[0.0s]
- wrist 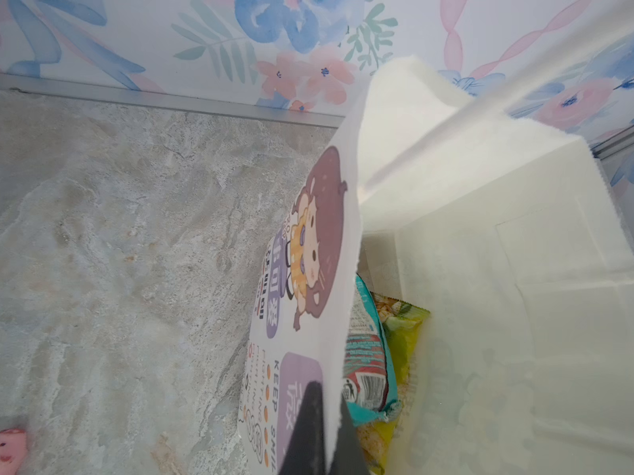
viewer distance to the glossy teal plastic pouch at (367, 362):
18.7cm.
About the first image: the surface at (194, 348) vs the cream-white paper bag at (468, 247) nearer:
The cream-white paper bag at (468, 247).
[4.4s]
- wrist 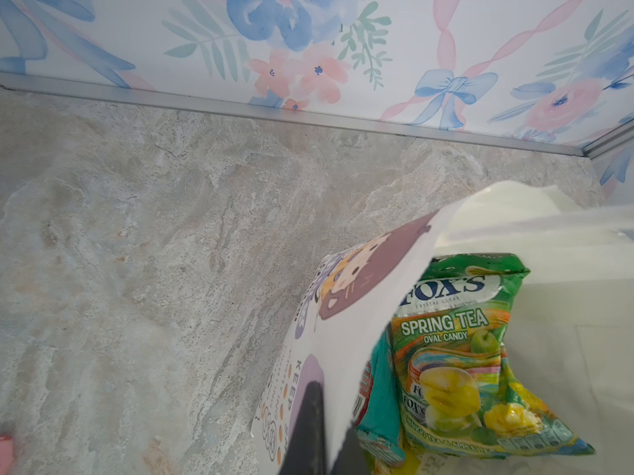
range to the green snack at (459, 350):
16.8cm.
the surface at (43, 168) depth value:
31.7cm.
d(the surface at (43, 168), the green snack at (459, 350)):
45.1cm.
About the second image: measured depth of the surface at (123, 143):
34.8cm.
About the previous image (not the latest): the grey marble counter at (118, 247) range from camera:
31.4cm.
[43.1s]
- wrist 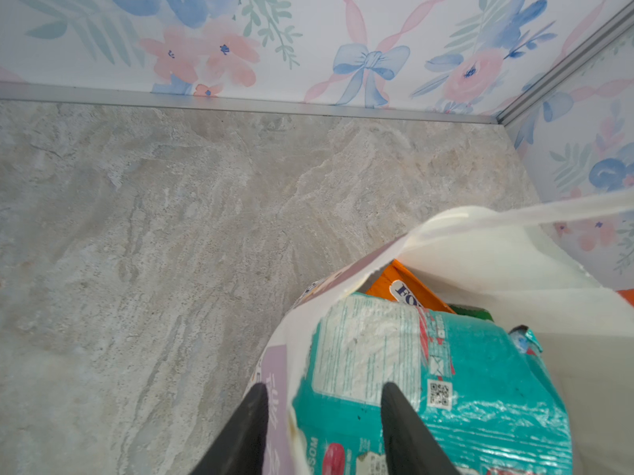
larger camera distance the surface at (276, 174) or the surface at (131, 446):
The surface at (276, 174).
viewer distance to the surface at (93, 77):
35.5cm.
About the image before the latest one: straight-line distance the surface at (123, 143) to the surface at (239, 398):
32.3cm.
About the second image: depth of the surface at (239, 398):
29.3cm.
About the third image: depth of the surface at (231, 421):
7.7cm.
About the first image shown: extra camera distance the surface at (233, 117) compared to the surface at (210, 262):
7.0cm.
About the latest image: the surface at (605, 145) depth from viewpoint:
57.6cm.
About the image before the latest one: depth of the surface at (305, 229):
37.4cm.
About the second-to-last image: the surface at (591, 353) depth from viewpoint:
18.8cm.
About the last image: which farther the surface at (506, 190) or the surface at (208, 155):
The surface at (506, 190).
